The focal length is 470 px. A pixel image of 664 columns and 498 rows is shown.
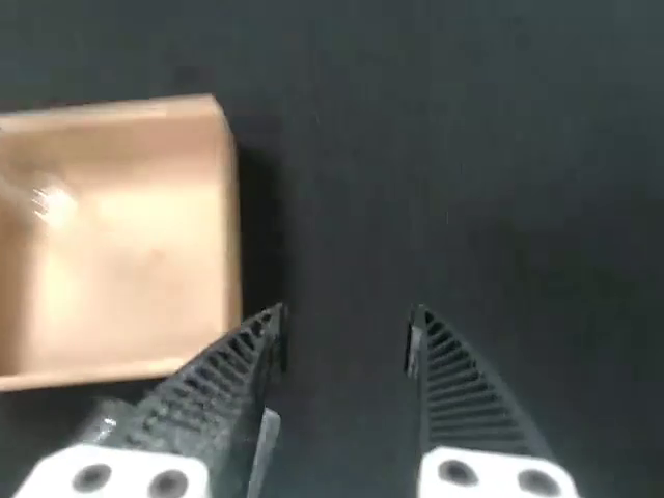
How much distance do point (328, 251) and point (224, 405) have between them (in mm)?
193

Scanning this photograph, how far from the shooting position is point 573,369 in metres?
0.264

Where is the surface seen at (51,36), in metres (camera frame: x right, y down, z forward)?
(-0.190, -0.142, 0.326)

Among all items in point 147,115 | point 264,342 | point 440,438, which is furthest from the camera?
point 147,115

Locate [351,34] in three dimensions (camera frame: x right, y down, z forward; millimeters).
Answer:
(17, -138, 313)

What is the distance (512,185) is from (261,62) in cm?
17.8

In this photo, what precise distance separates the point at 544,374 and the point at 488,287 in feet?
0.182

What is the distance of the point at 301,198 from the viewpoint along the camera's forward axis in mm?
291

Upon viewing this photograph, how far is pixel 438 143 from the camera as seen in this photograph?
29.3 centimetres

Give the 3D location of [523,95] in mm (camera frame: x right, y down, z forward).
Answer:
(123, -92, 296)

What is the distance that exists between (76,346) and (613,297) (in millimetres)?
313

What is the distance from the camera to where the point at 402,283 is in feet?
0.908

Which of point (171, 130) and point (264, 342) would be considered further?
point (171, 130)

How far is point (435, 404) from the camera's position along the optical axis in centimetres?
9.3

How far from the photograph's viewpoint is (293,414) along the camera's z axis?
0.872ft

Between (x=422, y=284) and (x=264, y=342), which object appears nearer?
(x=264, y=342)

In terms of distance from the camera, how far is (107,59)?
320mm

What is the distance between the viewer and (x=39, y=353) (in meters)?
0.278

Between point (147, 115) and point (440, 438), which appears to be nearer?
point (440, 438)

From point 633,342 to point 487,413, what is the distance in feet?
0.746

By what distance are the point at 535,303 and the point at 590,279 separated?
35mm

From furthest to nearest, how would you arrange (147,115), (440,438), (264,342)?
(147,115), (264,342), (440,438)

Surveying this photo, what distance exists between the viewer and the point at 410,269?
27.8 cm
